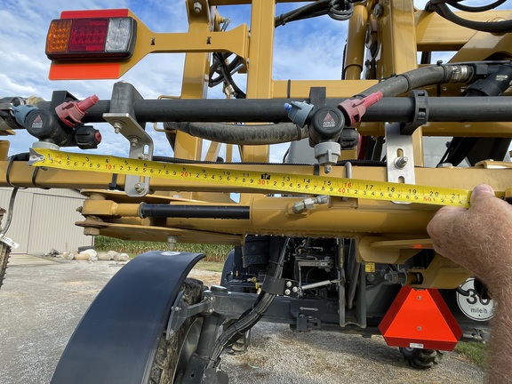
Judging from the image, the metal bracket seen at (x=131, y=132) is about 5.9 in long.
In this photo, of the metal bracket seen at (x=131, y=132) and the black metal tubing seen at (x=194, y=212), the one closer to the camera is the metal bracket.
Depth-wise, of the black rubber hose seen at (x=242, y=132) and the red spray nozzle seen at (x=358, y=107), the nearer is the red spray nozzle.
